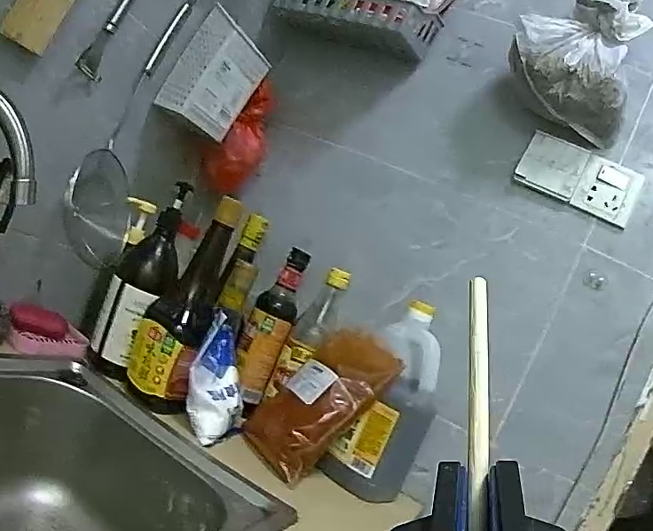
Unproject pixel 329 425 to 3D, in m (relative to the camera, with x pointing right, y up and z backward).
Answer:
(0.000, -0.183, -0.613)

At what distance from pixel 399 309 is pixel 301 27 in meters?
0.502

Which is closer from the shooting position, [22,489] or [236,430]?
[22,489]

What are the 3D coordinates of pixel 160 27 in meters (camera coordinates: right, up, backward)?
(-0.240, 0.319, -0.665)

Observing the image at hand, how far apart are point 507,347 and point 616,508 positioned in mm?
274

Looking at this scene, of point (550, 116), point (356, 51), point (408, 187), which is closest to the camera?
point (550, 116)

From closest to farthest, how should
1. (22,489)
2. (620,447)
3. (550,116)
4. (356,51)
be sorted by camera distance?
(22,489) < (620,447) < (550,116) < (356,51)

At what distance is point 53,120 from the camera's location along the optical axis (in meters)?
0.591

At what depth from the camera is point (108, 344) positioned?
659mm

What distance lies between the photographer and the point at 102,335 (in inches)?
26.14

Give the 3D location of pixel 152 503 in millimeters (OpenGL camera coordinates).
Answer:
(-202, -244, -532)

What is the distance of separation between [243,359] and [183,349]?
0.466 feet

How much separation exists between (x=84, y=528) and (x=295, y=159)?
23.81 inches

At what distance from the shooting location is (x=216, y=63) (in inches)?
27.53

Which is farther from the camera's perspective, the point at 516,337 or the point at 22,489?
the point at 516,337

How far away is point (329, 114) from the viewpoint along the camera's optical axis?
33.58 inches

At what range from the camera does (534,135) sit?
719 mm

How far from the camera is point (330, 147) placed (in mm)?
839

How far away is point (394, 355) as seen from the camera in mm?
651

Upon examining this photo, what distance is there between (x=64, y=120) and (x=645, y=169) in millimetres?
769

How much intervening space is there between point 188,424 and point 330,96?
1.768ft

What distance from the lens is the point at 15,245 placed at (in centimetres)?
60.8

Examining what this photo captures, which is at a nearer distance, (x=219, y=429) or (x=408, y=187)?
(x=219, y=429)
